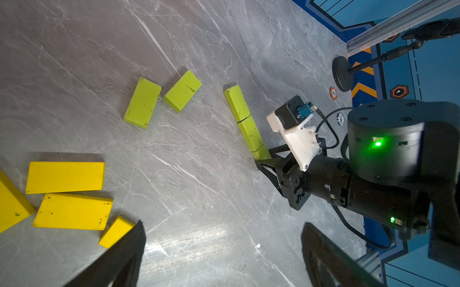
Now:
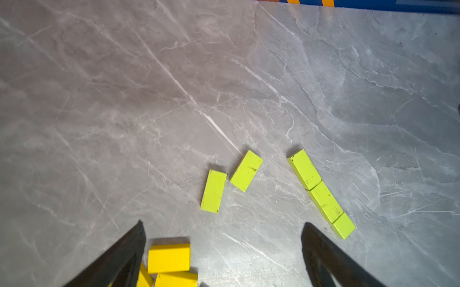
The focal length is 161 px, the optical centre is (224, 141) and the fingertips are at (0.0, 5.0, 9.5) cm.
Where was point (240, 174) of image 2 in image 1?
[177, 91]
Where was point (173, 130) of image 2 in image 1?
[88, 19]
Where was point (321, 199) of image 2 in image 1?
[249, 130]
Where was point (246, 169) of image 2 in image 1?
[183, 88]
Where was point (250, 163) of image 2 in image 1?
[189, 82]
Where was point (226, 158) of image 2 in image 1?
[162, 75]
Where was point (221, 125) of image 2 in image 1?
[158, 38]
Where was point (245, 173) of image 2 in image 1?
[183, 92]
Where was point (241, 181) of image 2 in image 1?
[177, 99]
